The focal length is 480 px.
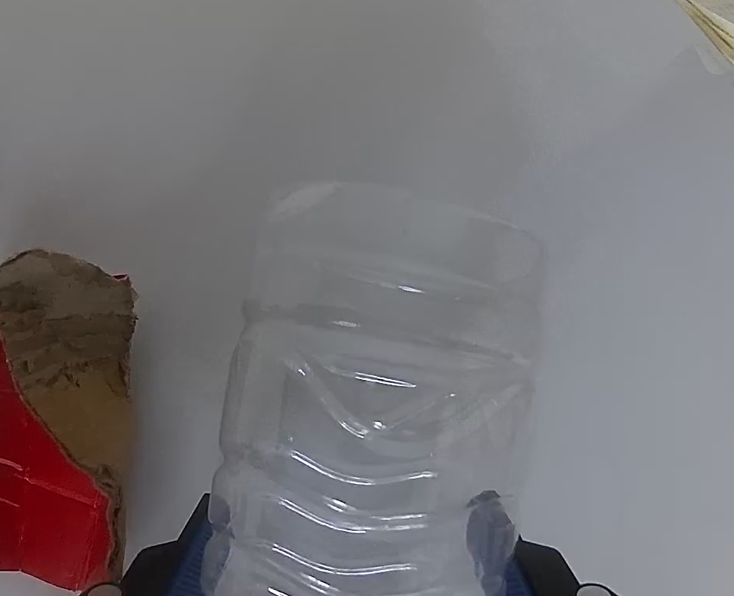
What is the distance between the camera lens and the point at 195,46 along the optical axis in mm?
165

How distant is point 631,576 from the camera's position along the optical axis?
5.54 inches

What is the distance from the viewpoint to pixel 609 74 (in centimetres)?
19.9

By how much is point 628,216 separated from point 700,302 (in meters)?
0.051

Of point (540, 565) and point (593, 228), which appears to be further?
point (593, 228)

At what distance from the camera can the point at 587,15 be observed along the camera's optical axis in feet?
0.692

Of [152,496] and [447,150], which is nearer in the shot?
[152,496]

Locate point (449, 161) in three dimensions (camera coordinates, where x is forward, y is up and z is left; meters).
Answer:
(0.167, 0.049, -0.029)

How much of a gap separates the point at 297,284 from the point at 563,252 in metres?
0.096

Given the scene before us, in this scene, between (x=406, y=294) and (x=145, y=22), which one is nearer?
(x=406, y=294)

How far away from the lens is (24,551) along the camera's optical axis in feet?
0.255

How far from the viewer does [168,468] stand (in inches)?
4.97

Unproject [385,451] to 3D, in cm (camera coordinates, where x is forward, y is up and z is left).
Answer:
(12.8, -4.2, -0.5)

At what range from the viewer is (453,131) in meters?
0.171

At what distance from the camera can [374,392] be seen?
0.434 feet

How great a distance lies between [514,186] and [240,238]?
3.85 inches

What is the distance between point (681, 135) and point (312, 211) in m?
0.194

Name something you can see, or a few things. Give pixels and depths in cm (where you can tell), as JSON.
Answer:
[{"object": "table", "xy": [271, 63], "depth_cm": 16.7}, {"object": "clear bottle", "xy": [373, 462]}]
